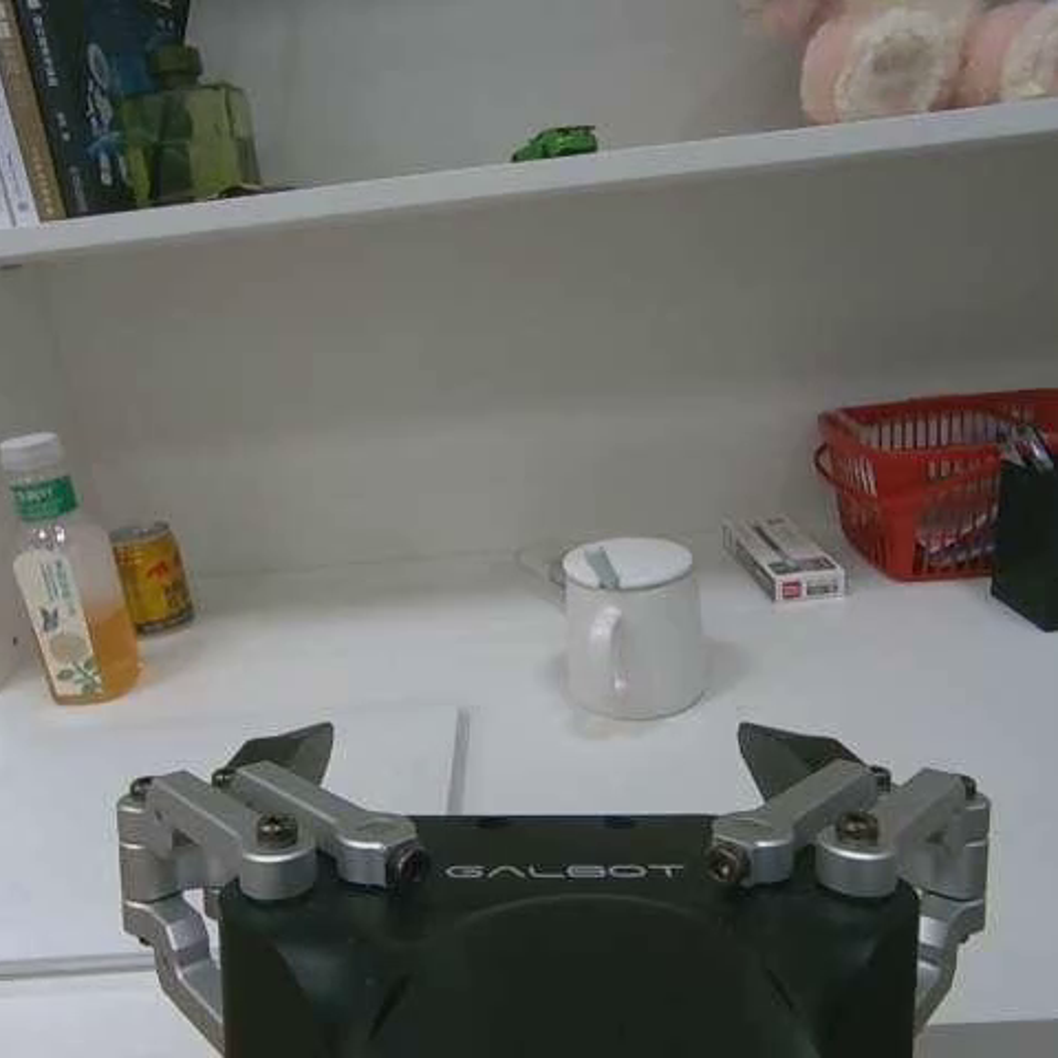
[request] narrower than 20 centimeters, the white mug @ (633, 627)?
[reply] yes
